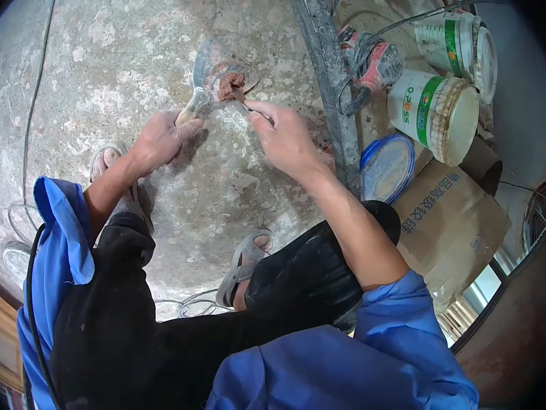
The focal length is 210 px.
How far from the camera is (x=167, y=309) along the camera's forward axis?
67.8 cm

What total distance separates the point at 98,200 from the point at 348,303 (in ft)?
1.313

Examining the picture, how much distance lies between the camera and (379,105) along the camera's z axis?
44.9 cm

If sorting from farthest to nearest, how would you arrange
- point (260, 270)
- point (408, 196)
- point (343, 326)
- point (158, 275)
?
1. point (408, 196)
2. point (158, 275)
3. point (260, 270)
4. point (343, 326)

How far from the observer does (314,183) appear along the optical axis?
26.0 cm

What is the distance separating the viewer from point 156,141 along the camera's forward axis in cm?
22.7

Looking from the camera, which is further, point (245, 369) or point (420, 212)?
point (420, 212)

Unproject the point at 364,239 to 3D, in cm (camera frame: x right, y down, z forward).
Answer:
(12.1, 4.5, 25.4)

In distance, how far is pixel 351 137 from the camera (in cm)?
33.3

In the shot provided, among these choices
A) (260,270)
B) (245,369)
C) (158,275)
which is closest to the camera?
(245,369)

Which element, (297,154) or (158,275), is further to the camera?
(158,275)

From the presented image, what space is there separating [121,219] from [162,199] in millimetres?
115

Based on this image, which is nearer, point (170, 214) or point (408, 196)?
point (170, 214)

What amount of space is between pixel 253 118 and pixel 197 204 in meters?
0.247

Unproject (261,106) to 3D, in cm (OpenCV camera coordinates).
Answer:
(-1.5, -14.3, 28.0)

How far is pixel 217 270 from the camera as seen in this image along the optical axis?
612mm

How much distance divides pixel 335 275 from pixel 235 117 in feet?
1.105

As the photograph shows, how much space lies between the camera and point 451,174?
575 mm

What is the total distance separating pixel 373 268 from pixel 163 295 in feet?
2.244

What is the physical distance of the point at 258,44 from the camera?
29.1cm

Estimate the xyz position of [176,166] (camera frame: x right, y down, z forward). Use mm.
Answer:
(-188, -76, 377)

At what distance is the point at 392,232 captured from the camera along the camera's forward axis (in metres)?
0.342

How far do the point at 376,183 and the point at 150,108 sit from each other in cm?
64.5
